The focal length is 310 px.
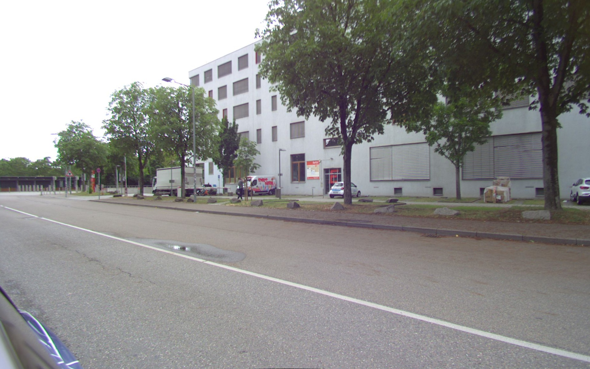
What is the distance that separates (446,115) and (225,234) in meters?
20.8

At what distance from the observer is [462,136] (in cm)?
2361

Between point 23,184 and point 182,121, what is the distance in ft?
222

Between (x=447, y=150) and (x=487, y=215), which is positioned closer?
(x=487, y=215)

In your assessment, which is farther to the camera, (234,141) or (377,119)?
(234,141)

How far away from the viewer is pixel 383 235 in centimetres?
883

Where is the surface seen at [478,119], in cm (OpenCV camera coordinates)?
(1384, -456, 2258)

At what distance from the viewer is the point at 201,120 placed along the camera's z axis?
1068 inches

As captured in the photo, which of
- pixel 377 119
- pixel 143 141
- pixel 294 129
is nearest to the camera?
pixel 377 119

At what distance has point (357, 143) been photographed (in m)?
16.4

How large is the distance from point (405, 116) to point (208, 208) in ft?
39.1

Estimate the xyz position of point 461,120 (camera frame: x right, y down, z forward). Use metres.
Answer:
(11.56, -4.11, 20.69)

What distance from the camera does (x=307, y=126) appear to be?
36.5 m

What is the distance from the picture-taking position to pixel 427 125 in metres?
24.3

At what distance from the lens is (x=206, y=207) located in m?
18.9

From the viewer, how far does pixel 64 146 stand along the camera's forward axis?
39612mm

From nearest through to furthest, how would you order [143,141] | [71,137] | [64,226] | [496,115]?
1. [64,226]
2. [496,115]
3. [143,141]
4. [71,137]

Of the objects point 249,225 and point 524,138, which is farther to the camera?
point 524,138

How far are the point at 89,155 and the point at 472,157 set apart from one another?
4427 cm

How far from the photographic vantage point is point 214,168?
48.3 meters

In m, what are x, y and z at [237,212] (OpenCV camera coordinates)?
(-2.67, 1.42, 15.39)

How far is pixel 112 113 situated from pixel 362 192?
2628 centimetres

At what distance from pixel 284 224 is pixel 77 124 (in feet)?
162
